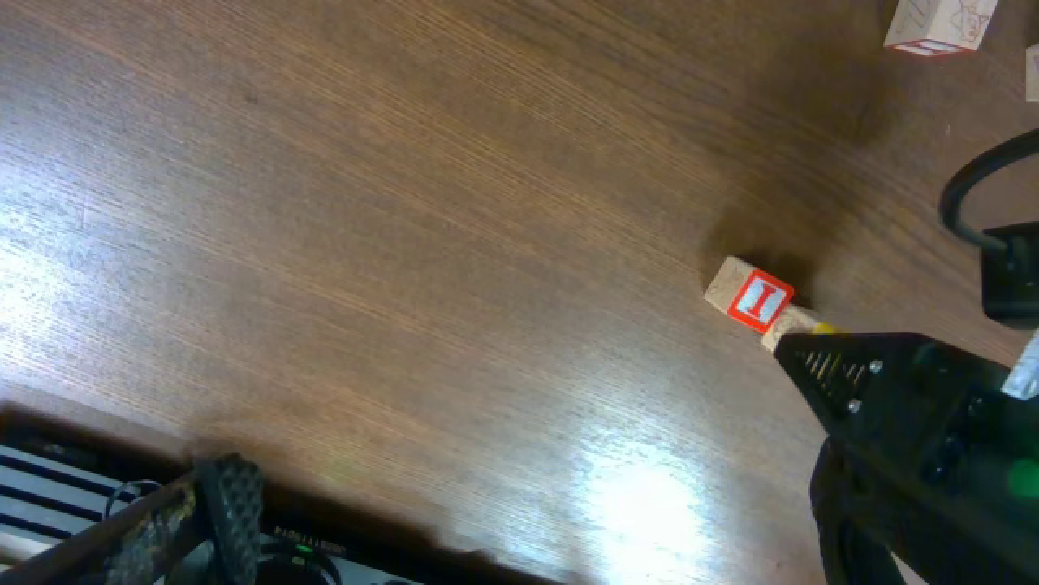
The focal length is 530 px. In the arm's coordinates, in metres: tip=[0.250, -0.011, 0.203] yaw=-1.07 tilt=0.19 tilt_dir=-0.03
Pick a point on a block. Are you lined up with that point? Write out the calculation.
Block: pixel (939, 26)
Where the gripper would land: (482, 244)
Error right in the picture ~ 0.225 m
Error up in the picture ~ 0.113 m
Picture right, in the arm's axes = (cos(yaw), sin(yaw)) = (cos(-1.07), sin(-1.07)) = (0.480, -0.877)
Picture up, in the arm's axes = (-sin(yaw), cos(yaw)) = (0.877, 0.480)
Move = error right * picture right + error up * picture up = 0.225 * (0.480, -0.877) + 0.113 * (0.877, 0.480) = (0.207, -0.143) m
Goal = tip + move = (0.250, -0.011) + (0.207, -0.143) = (0.457, -0.154) m
Length of the move = sqrt(0.207**2 + (-0.143)**2) = 0.252 m
Lined up (within 0.02 m)? 0.252 >= 0.02, so no
